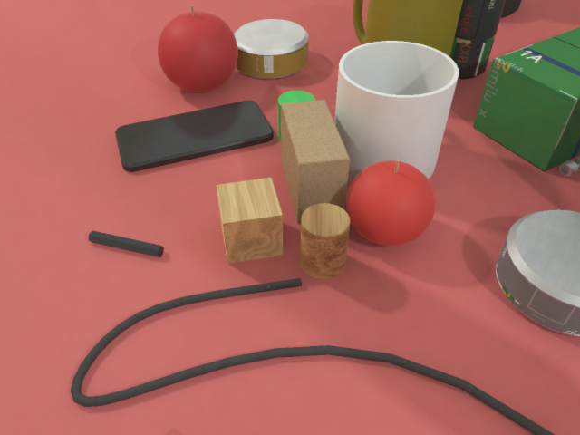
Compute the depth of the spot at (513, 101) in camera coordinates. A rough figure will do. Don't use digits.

forty-four centimetres

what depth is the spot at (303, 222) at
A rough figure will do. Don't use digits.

thirty-four centimetres

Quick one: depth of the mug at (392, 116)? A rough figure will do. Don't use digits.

thirty-eight centimetres

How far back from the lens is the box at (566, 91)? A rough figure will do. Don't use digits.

forty-one centimetres

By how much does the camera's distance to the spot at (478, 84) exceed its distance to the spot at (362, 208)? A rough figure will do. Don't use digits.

twenty centimetres

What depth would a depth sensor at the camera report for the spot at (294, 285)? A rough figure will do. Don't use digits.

thirty-five centimetres

